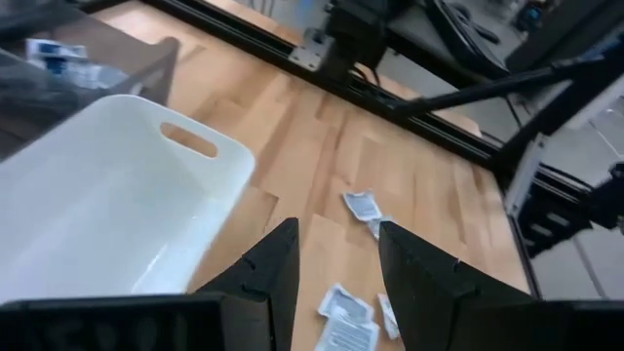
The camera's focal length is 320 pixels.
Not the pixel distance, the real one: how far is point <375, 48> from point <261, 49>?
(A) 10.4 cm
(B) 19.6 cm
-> B
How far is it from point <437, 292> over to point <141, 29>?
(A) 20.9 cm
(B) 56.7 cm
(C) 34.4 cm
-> B
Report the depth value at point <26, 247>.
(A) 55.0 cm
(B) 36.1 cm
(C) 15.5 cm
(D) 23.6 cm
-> D
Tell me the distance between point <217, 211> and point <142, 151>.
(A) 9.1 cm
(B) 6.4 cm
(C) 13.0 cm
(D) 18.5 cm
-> A
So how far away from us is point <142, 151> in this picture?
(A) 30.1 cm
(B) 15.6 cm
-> A
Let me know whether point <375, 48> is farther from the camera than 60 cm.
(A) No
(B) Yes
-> A
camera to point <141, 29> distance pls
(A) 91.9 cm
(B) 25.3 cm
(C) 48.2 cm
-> C
